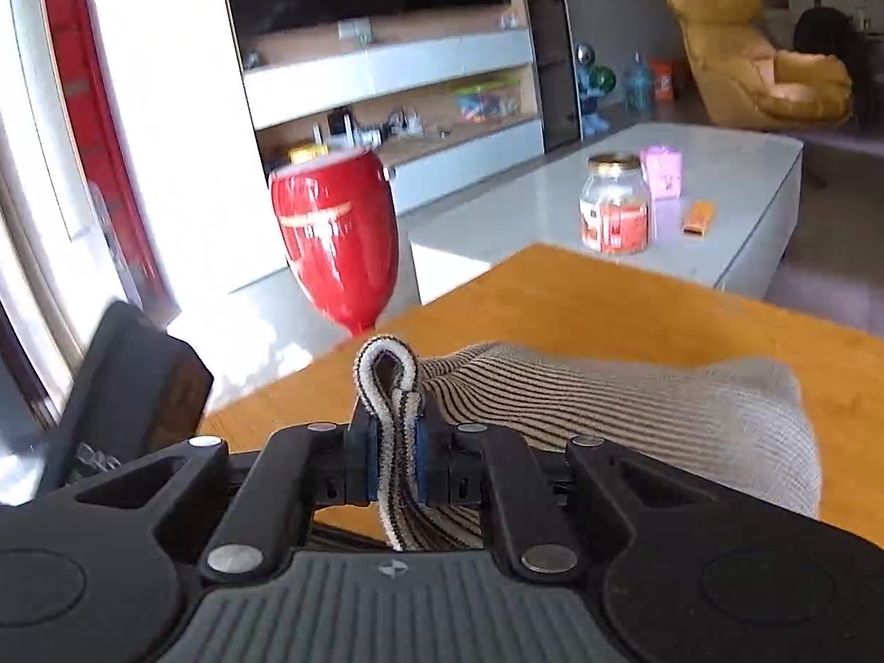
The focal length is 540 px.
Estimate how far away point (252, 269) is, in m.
2.077
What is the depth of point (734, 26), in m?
2.094
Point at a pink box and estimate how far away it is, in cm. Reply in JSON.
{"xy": [663, 164], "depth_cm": 94.9}
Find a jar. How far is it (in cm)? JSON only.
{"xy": [615, 196], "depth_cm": 77.6}
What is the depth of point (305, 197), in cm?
107.4
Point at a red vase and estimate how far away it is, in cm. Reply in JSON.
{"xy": [333, 202], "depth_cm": 106.3}
